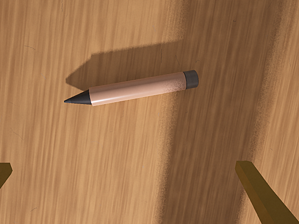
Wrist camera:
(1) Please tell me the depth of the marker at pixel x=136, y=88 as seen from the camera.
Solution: 21.2 cm
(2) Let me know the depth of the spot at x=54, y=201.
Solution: 23.3 cm
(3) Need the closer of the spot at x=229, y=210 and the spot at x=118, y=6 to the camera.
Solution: the spot at x=118, y=6
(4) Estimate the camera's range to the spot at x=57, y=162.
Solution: 22.8 cm
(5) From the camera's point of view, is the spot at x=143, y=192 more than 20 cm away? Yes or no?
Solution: yes
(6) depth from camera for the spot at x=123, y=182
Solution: 24.0 cm
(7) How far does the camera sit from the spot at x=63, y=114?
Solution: 22.3 cm
